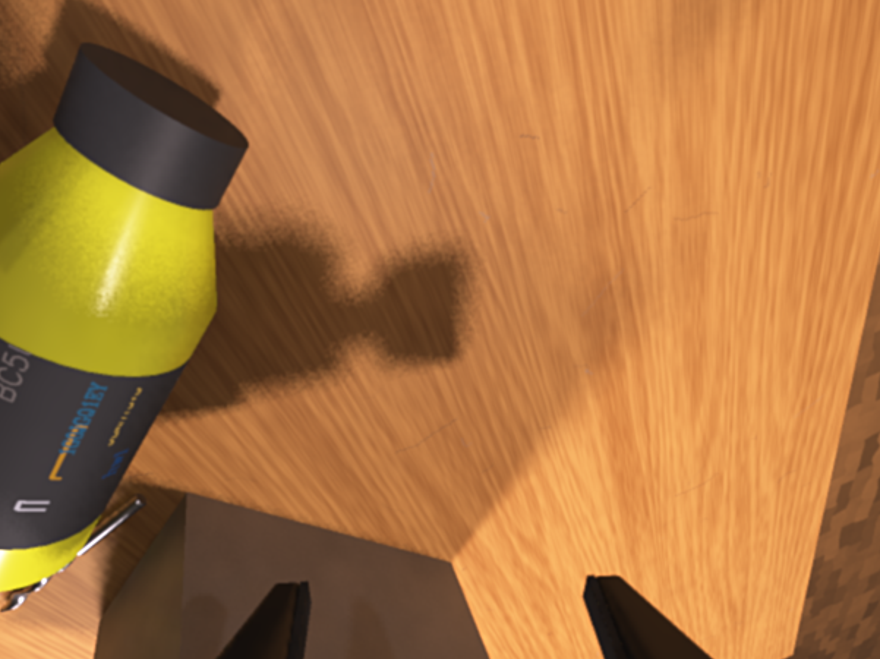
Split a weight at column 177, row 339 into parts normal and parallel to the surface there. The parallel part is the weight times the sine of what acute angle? 46°.
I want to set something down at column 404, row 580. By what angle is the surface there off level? 90°.
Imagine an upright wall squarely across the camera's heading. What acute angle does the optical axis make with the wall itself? 37°.
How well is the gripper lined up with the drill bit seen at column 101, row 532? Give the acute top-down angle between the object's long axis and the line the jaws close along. 35°.
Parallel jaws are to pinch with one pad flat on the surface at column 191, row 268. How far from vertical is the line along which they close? 55°.
